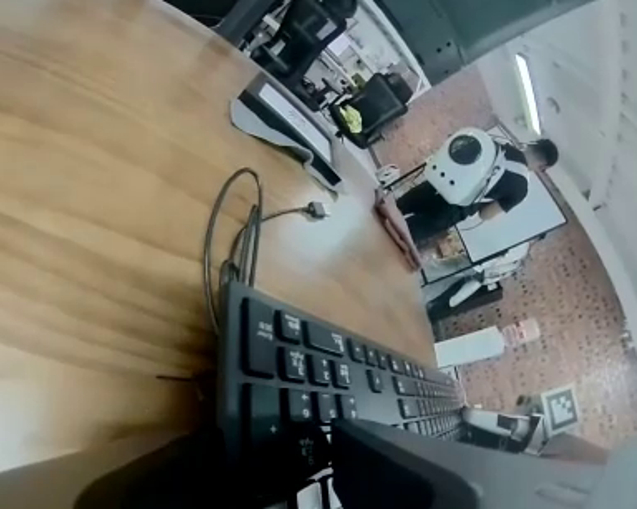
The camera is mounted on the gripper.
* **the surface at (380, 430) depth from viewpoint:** 7 centimetres.
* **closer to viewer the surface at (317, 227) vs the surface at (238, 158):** The surface at (238, 158).
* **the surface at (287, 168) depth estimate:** 26 centimetres.
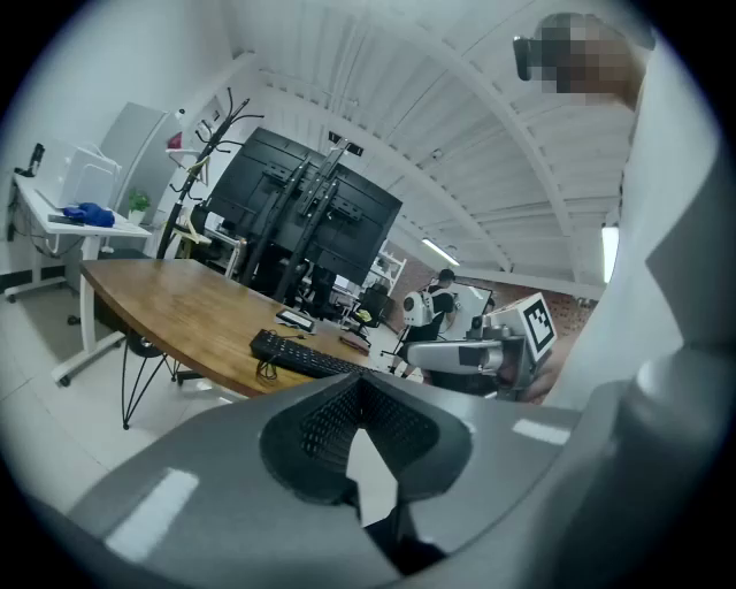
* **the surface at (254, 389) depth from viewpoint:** 27 centimetres.
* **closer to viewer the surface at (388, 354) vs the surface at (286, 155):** The surface at (286, 155).
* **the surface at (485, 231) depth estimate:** 277 centimetres.
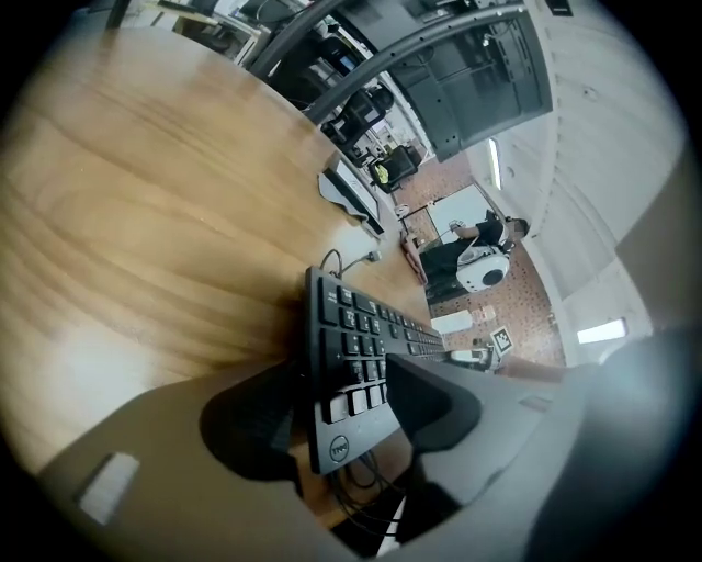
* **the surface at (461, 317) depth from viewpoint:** 263 centimetres.
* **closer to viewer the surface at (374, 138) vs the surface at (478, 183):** The surface at (374, 138).
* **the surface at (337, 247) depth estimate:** 19 centimetres.
